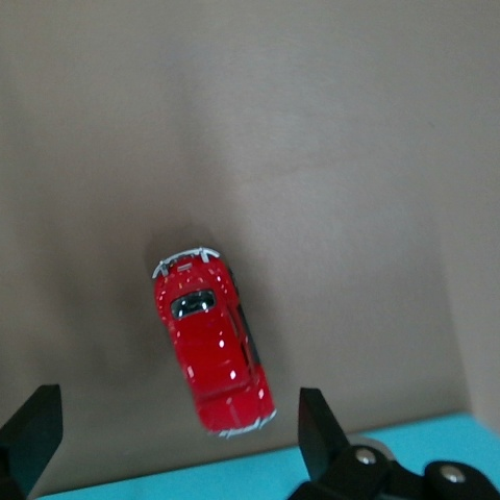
<question>How much farther forward along the gripper's pointing direction is the toy @ [198, 301] than the fingertips, in centimetres? Return JSON.</question>
<answer>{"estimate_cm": 4.7}</answer>
<question>what correction lines the end effector up with the toy @ [198, 301]? horizontal and vertical
Measure in centimetres. Return JSON. Positive means right and up.</question>
<answer>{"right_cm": 0.5, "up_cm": 2.9}</answer>
